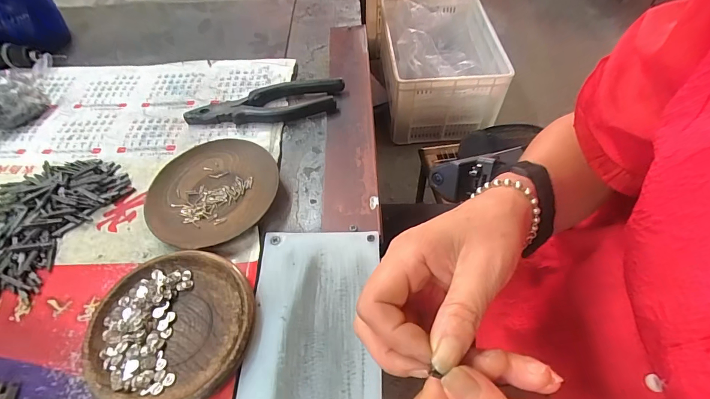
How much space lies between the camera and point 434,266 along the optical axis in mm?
201

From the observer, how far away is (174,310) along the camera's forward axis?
272mm

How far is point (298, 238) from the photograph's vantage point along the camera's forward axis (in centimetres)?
30.0

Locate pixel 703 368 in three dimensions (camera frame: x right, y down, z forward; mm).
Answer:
(191, 93, 200)

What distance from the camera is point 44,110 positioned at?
1.392 feet

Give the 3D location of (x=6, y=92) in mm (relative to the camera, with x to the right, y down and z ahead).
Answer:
(-374, -115, 392)

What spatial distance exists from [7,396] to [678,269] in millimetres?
433

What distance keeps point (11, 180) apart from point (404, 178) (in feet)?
3.067

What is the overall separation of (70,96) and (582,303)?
59.6 cm

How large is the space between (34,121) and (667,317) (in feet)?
1.990

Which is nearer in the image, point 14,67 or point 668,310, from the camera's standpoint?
point 668,310

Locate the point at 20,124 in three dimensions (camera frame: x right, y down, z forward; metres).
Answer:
(-0.374, -0.084, 0.409)

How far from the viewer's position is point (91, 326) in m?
0.257

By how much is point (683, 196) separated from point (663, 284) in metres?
0.054

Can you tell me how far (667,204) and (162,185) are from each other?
384mm

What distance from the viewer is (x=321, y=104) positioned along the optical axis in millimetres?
389

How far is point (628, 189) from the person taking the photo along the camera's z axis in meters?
0.299

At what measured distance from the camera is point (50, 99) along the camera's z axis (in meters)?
0.440

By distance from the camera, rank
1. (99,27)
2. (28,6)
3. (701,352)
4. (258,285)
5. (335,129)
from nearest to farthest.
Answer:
(701,352)
(258,285)
(335,129)
(28,6)
(99,27)

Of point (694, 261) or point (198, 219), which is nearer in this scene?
point (694, 261)

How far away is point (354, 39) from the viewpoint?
471 millimetres

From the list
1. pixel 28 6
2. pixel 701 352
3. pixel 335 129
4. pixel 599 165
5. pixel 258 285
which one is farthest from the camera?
pixel 28 6

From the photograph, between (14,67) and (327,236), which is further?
(14,67)
